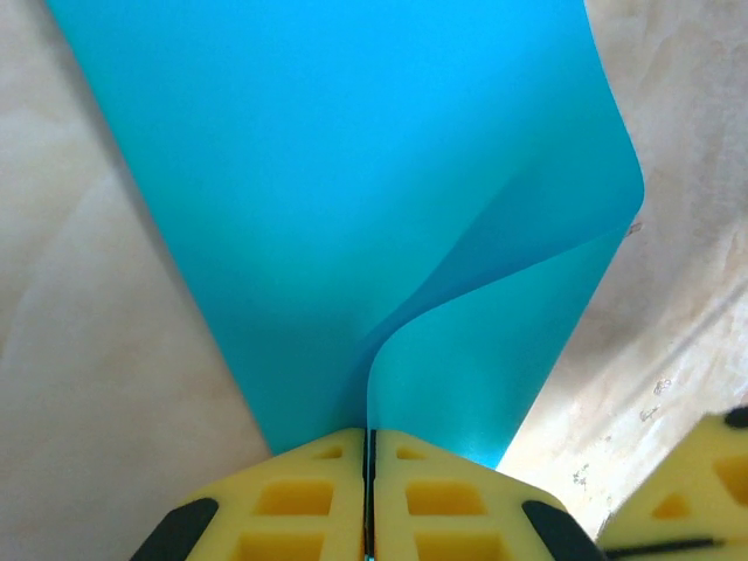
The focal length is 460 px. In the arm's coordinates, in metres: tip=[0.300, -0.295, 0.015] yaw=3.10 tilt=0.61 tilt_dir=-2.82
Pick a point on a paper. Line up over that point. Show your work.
Paper: pixel (352, 199)
Going straight down, the gripper lands at: (368, 450)
Offset right in the image ≈ -0.005 m
Offset up in the image ≈ 0.051 m
Image right, in the arm's axes = (cos(yaw), sin(yaw)) = (cos(3.10), sin(3.10)) = (-0.999, 0.042)
Image up, in the arm's axes = (-sin(yaw), cos(yaw)) = (-0.042, -0.999)
Move = offset right × image right + offset up × image up = -0.005 × (-0.999, 0.042) + 0.051 × (-0.042, -0.999) = (0.003, -0.051) m
Goal = tip + move = (0.300, -0.295) + (0.003, -0.051) = (0.303, -0.346) m
Length of the move = √(0.003² + (-0.051)²) = 0.051 m
Lined up before moving (within 0.02 m)? 0.051 ≥ 0.02, so no
